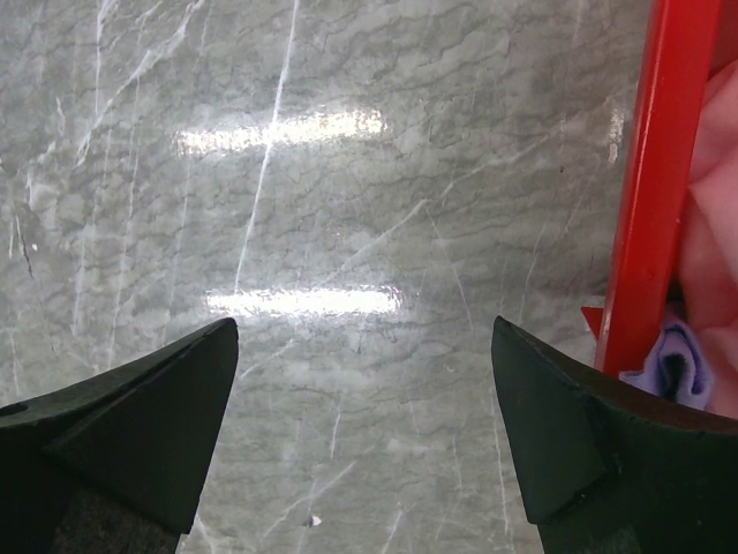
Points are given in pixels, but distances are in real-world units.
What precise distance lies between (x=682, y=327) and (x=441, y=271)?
0.110m

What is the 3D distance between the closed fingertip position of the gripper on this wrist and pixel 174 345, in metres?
0.057

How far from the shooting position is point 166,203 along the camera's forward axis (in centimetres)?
25.0

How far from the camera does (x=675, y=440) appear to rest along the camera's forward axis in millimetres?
56

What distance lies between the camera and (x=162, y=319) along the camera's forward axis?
0.270m

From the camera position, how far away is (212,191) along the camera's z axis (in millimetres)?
242

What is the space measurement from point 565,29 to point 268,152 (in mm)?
146

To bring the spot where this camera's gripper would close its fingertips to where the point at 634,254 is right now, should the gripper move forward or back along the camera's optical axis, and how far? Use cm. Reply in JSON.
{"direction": "back", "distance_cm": 1.9}

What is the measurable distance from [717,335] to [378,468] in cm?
18.9

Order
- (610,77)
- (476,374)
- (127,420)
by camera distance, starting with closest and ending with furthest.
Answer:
(127,420) → (610,77) → (476,374)

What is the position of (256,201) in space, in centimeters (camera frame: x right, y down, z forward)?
(-6.4, -3.8, 23.7)

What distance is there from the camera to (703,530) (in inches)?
2.20

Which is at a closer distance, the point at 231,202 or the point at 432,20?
the point at 432,20

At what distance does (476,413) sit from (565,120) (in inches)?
5.84

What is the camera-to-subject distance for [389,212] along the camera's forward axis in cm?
22.2

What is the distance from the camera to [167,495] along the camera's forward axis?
0.102 metres

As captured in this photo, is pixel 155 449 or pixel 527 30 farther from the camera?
pixel 527 30

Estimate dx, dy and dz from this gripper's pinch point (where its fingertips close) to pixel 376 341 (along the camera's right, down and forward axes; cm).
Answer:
(0.5, 1.7, 9.1)

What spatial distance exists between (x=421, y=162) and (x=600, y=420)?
157 mm

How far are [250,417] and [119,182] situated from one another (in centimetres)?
15.5

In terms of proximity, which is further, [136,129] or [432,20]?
[136,129]

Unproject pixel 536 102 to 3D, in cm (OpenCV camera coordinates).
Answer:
(6.8, -7.4, 19.4)

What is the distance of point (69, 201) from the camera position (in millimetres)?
265

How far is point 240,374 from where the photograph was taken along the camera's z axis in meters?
0.267

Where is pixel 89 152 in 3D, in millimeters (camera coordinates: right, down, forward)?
(-163, -69, 254)

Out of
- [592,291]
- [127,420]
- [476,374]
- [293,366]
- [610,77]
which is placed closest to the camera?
[127,420]

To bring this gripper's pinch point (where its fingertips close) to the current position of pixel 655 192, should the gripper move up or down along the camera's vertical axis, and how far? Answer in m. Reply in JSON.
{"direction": "up", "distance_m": 0.041}
